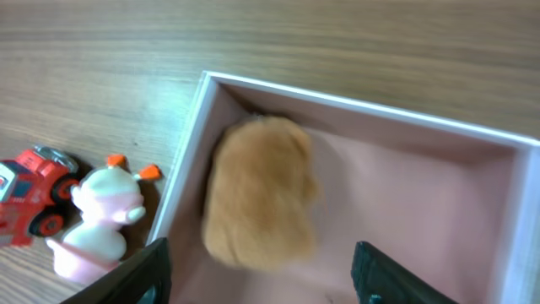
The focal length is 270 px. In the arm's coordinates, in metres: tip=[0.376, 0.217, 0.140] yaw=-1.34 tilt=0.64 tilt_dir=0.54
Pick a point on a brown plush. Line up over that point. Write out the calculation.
Brown plush: at (257, 229)
Spot straight below the gripper: (293, 230)
Gap right in the image ≈ -0.021 m
Gap up in the image ≈ 0.001 m
Image right, in the arm's axes = (cos(yaw), sin(yaw)) = (cos(-1.34), sin(-1.34)) = (0.229, -0.973)
Image up, in the arm's axes = (-sin(yaw), cos(yaw)) = (0.973, 0.229)
Move = gap right × image right + gap up × image up = -0.021 × (0.229, -0.973) + 0.001 × (0.973, 0.229) = (-0.004, 0.021) m
Goal = tip + move = (0.376, 0.217) + (-0.004, 0.021) = (0.372, 0.238) m
Distance to move = √((-0.004)² + 0.021²) = 0.021 m
Lined up already (within 0.02 m)? 0.021 ≥ 0.02, so no
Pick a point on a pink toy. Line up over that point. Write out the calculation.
Pink toy: at (107, 198)
Spot straight below the gripper: (293, 230)
Gap right in the image ≈ -0.174 m
Gap up in the image ≈ 0.019 m
Image right, in the arm's axes = (cos(yaw), sin(yaw)) = (cos(-1.34), sin(-1.34)) = (0.229, -0.973)
Image up, in the arm's axes = (-sin(yaw), cos(yaw)) = (0.973, 0.229)
Move = gap right × image right + gap up × image up = -0.174 × (0.229, -0.973) + 0.019 × (0.973, 0.229) = (-0.021, 0.174) m
Goal = tip + move = (0.376, 0.217) + (-0.021, 0.174) = (0.355, 0.391) m
Distance to move = √((-0.021)² + 0.174²) = 0.175 m
Lined up already (within 0.02 m)? 0.175 ≥ 0.02, so no
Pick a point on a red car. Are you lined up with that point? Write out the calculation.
Red car: at (38, 176)
Spot straight below the gripper: (293, 230)
Gap right in the image ≈ -0.254 m
Gap up in the image ≈ 0.039 m
Image right, in the arm's axes = (cos(yaw), sin(yaw)) = (cos(-1.34), sin(-1.34)) = (0.229, -0.973)
Image up, in the arm's axes = (-sin(yaw), cos(yaw)) = (0.973, 0.229)
Move = gap right × image right + gap up × image up = -0.254 × (0.229, -0.973) + 0.039 × (0.973, 0.229) = (-0.020, 0.256) m
Goal = tip + move = (0.376, 0.217) + (-0.020, 0.256) = (0.356, 0.473) m
Distance to move = √((-0.020)² + 0.256²) = 0.257 m
Lined up (within 0.02 m)? 0.257 ≥ 0.02, so no
